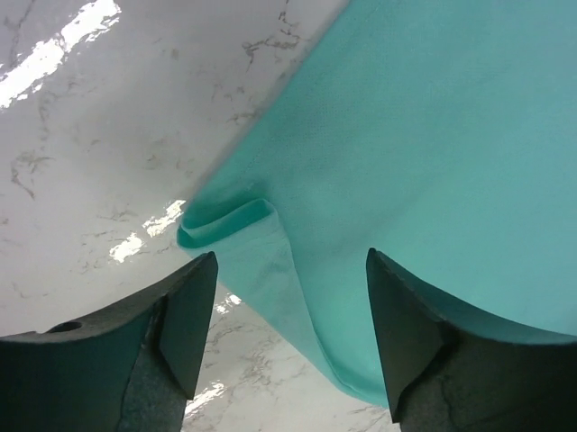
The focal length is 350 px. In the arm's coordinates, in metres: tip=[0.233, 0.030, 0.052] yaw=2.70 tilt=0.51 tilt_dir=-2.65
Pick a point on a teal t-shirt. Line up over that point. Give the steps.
Teal t-shirt: at (417, 141)
Going straight down, the gripper lands at: (271, 230)
Offset right in the picture ≈ 0.090 m
Offset up in the picture ≈ 0.032 m
Picture right, in the arm's axes = (cos(yaw), sin(yaw)) = (cos(2.70), sin(2.70)) = (-0.904, 0.427)
Picture up, in the arm's axes = (-sin(yaw), cos(yaw)) = (-0.427, -0.904)
Move = offset right × picture right + offset up × picture up = 0.090 × (-0.904, 0.427) + 0.032 × (-0.427, -0.904) = (-0.095, 0.010) m
New position = tip + move = (0.233, 0.030) + (-0.095, 0.010) = (0.138, 0.040) m
Distance to move = √((-0.095)² + 0.010²) = 0.096 m
Lined up already (within 0.02 m)? 0.096 ≥ 0.02, so no
